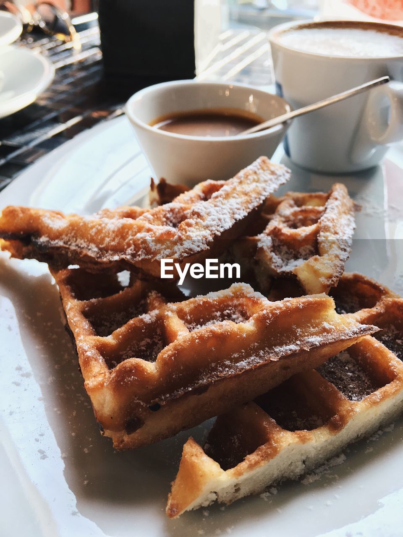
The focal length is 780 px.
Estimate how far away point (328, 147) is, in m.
0.417
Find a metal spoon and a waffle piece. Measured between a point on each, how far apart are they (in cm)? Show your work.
Metal spoon: pixel (316, 106), depth: about 38.9 cm
Waffle piece: pixel (189, 352), depth: about 26.6 cm
Gap across the image: about 12.5 cm
Depth gap = 38.9 - 26.6 = 12.3 cm
Straight-line distance = sqrt(gap across the image^2 + depth gap^2) = sqrt(12.5^2 + 12.3^2) = 17.5 cm
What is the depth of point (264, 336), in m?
0.271
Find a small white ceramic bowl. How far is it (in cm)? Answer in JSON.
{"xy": [203, 149], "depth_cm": 37.0}
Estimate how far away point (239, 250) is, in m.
0.320
